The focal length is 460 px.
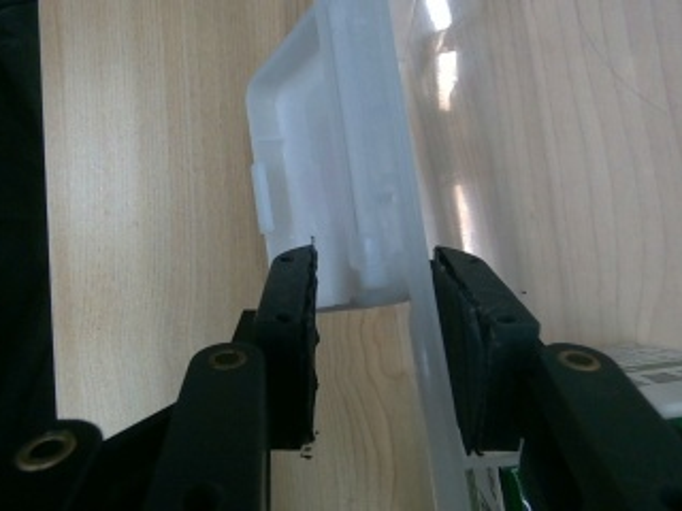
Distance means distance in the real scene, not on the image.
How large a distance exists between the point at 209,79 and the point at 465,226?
0.12m

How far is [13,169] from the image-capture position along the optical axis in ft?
0.79

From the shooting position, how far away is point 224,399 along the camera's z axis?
62 millimetres

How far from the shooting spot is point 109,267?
0.591 ft

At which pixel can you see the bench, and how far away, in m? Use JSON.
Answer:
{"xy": [148, 160], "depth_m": 0.184}

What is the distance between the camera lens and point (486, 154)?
178 millimetres

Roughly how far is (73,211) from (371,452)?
0.15 metres

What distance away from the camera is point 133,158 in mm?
184

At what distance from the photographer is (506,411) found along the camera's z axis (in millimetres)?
76

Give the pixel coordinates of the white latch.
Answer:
[327,169]

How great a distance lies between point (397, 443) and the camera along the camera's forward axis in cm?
16.9

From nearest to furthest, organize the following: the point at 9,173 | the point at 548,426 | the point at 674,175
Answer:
1. the point at 548,426
2. the point at 674,175
3. the point at 9,173

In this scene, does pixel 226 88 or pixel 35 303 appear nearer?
pixel 226 88

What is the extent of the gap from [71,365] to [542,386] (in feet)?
0.57

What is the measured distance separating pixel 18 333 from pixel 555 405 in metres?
0.27

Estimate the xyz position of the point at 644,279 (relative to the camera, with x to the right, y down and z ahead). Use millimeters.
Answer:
(112, 9, 172)

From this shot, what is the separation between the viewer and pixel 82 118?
0.19 metres

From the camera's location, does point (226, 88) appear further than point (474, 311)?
Yes

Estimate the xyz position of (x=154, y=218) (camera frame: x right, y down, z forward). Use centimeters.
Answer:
(-7.4, -1.5, 18.1)
